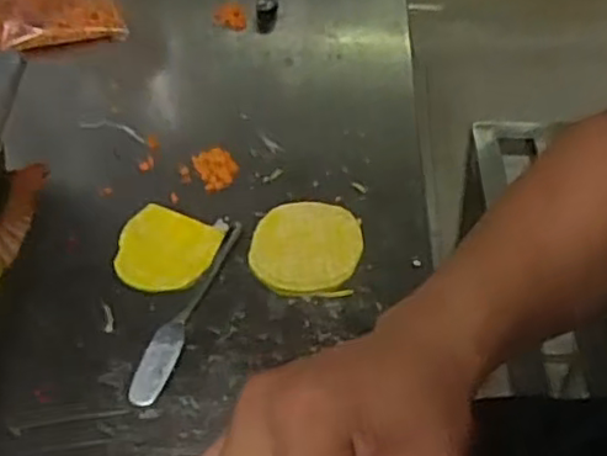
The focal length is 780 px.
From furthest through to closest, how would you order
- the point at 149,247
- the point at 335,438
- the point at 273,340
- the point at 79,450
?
the point at 149,247 > the point at 273,340 > the point at 79,450 > the point at 335,438

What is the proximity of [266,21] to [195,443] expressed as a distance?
16.89 inches

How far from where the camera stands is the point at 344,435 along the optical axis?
254 mm

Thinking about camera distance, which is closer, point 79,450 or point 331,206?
point 79,450

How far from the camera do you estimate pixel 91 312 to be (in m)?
0.48

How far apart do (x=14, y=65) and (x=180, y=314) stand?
21.6 centimetres

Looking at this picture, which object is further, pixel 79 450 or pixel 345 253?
pixel 345 253

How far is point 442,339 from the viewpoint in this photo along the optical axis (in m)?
0.30

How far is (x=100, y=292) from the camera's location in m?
0.49

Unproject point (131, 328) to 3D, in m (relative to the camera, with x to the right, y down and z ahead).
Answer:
(-0.102, 0.059, 0.472)

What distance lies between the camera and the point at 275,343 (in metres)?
0.47

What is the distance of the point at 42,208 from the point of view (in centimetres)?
54.5

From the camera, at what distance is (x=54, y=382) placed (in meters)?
0.45

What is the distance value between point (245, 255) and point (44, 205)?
148 millimetres

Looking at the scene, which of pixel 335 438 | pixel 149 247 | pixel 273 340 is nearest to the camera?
pixel 335 438

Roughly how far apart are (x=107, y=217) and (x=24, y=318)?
0.295ft

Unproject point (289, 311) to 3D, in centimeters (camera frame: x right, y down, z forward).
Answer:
(-0.8, 5.0, 47.6)

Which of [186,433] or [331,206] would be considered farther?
[331,206]

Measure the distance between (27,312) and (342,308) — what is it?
0.19m

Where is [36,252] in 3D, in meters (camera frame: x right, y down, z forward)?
(-0.174, 0.015, 0.522)

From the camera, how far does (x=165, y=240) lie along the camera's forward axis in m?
0.52

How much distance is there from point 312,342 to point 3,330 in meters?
0.18

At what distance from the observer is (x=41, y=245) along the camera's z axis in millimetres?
526
